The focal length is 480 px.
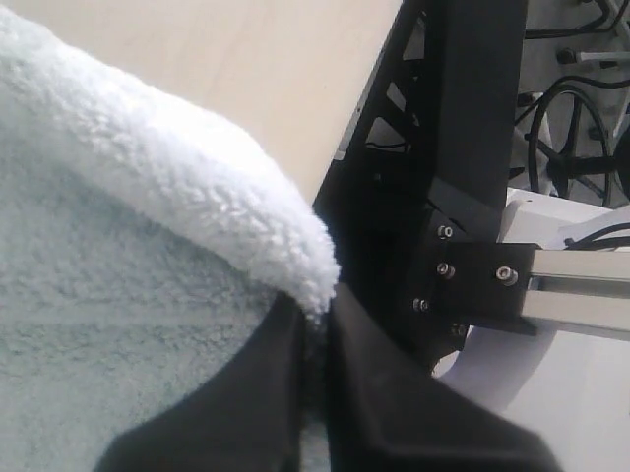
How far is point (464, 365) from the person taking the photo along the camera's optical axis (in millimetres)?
280

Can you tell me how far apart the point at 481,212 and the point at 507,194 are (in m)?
0.035

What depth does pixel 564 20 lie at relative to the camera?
74.90 inches

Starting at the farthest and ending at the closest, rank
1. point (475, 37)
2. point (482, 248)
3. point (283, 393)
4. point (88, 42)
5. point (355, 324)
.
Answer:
point (475, 37), point (482, 248), point (88, 42), point (355, 324), point (283, 393)

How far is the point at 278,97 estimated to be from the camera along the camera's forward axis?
240 mm

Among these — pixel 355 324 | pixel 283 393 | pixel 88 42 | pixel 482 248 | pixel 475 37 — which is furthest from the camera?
pixel 475 37

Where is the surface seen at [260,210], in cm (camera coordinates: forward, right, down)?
(11.9, -1.3, -0.1)

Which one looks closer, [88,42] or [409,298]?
[88,42]

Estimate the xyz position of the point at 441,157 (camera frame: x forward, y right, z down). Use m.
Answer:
(0.402, 0.106, -0.047)

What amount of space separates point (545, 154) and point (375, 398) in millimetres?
1706

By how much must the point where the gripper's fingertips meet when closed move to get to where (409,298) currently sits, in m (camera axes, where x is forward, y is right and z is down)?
(0.137, 0.050, 0.013)

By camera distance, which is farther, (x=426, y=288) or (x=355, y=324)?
(x=426, y=288)

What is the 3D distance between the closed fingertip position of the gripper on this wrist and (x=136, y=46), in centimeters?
14.5

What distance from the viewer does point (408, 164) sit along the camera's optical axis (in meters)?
0.429

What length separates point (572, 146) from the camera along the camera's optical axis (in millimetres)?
1598

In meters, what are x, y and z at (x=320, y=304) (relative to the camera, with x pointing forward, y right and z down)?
(0.110, 0.002, 0.020)

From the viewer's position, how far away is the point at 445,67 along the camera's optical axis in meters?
0.359

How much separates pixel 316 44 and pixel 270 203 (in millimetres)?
160

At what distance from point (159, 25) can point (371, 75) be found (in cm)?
12.9

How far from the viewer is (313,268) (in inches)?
4.49

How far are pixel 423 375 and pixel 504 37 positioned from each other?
36.3cm

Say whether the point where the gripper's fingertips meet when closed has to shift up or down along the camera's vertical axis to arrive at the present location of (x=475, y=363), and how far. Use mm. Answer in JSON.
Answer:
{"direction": "down", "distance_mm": 51}

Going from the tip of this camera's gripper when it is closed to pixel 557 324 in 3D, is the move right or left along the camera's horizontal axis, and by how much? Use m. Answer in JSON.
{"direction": "right", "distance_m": 0.107}

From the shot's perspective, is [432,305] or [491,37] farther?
[491,37]

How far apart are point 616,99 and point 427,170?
2177mm

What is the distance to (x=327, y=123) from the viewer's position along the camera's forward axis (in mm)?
261

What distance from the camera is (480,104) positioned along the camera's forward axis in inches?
15.36
